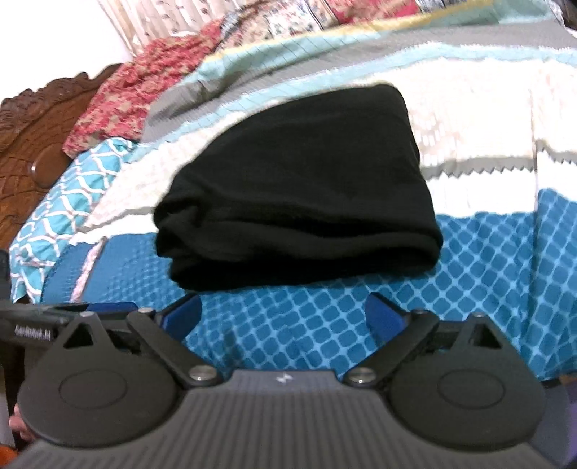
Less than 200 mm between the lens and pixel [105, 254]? No.
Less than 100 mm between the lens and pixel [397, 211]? No.
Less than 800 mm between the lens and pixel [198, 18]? No.
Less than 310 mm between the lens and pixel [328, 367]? Yes.
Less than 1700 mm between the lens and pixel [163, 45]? Yes.
